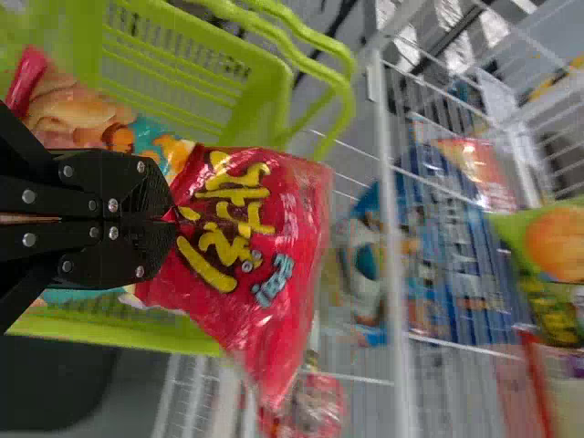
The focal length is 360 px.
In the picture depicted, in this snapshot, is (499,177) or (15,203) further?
(499,177)

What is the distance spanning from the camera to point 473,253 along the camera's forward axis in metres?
0.425

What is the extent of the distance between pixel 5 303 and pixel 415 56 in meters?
2.938

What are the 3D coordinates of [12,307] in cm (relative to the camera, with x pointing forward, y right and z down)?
(9.2, -7.3, 2.3)

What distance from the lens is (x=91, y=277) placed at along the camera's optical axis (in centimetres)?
11.5

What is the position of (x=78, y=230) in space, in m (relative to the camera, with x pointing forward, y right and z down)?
(0.108, -0.066, 0.004)

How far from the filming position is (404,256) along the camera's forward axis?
460 mm

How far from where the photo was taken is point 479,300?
0.405 meters

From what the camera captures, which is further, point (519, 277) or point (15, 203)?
point (519, 277)

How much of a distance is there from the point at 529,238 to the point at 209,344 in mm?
326

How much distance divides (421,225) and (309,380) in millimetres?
294

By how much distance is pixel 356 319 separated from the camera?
486 millimetres

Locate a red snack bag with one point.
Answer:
(260, 243)

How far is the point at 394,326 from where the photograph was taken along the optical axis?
0.267 meters

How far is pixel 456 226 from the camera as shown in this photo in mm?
438

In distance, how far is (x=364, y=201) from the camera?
0.550 meters

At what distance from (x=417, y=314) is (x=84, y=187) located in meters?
0.398

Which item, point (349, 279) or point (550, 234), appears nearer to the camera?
point (550, 234)
